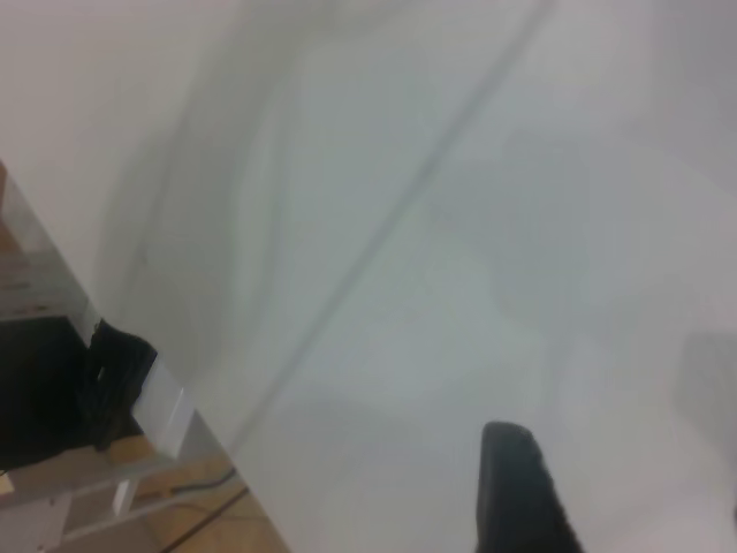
What distance is the spot at pixel x=278, y=88 from the camera at (mm)? Use a full sentence. Along the camera's viewing axis, the spot at pixel x=278, y=88 is 286 mm out.
What distance is the spot at pixel x=220, y=202 from the camera at (mm)? Use a full sentence. Along the camera's viewing axis, the spot at pixel x=220, y=202 is 321 mm out.
What distance is the spot at pixel x=166, y=197 from the camera at (mm)? Use a full sentence. Along the camera's viewing axis, the spot at pixel x=166, y=197 is 353 mm out.
What distance is the spot at pixel x=586, y=247 from the camera at (mm)? Use a full sentence. Along the camera's viewing axis, the spot at pixel x=586, y=247 is 201 mm out.
What distance is the spot at pixel x=400, y=339 from the camera at (mm)? Use a full sentence. Along the camera's viewing axis, the spot at pixel x=400, y=339 is 254 mm out.
